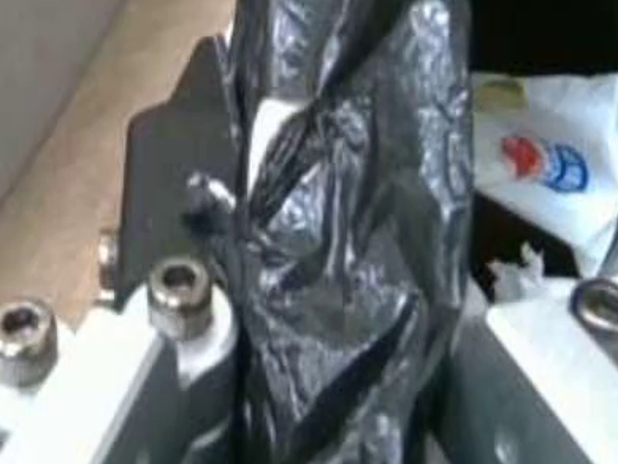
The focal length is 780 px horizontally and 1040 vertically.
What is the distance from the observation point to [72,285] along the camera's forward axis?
46.1 centimetres

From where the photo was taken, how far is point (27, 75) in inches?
18.32

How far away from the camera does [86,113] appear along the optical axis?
52.2cm

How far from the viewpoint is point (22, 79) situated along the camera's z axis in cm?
46.2

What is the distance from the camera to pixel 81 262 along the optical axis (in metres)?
0.470

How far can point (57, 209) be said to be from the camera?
1.589 ft
